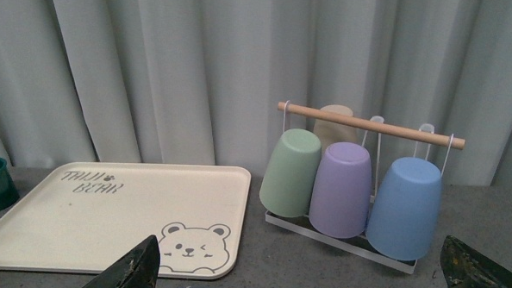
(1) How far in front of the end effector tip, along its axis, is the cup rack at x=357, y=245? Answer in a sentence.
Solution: Projected onto the approach axis, the distance from the fingertips to the cup rack at x=357, y=245 comes to 28.5 centimetres.
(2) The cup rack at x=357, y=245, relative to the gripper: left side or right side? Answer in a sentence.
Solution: Compared with the jaws, the cup rack at x=357, y=245 is off to the right.
